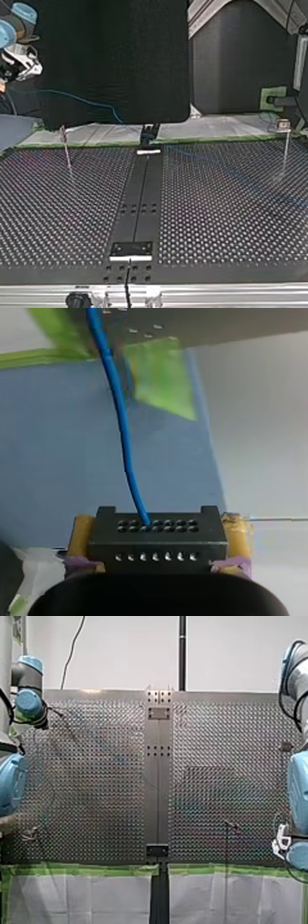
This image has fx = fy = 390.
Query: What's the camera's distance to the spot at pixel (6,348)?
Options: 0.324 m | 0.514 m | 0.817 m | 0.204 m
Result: 0.514 m
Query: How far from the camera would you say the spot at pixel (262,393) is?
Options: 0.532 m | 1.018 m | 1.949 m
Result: 0.532 m
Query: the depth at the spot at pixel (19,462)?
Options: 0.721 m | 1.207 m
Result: 0.721 m
